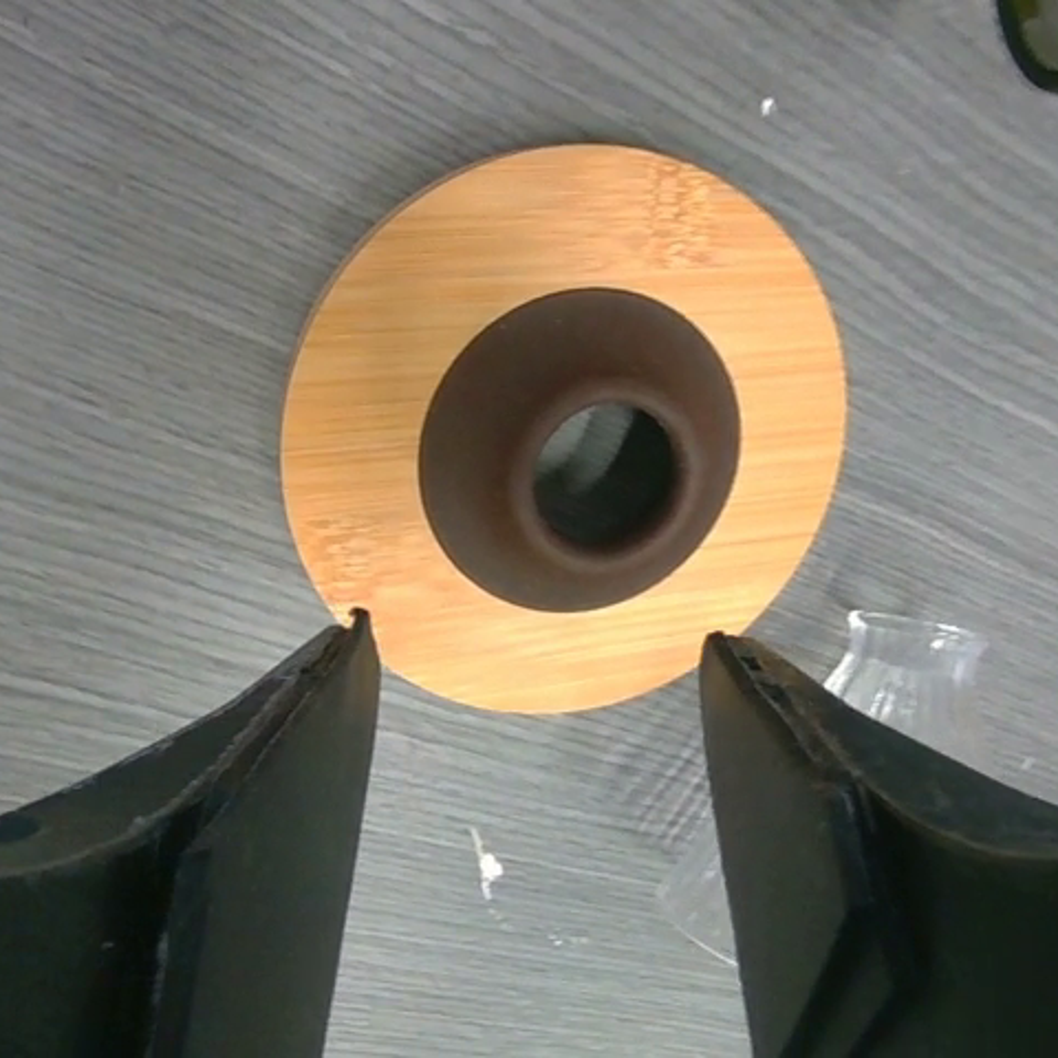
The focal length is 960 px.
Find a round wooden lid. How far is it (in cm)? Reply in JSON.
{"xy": [558, 219], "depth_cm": 17.5}
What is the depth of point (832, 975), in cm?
8.2
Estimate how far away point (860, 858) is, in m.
0.074
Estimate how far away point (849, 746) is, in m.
0.094
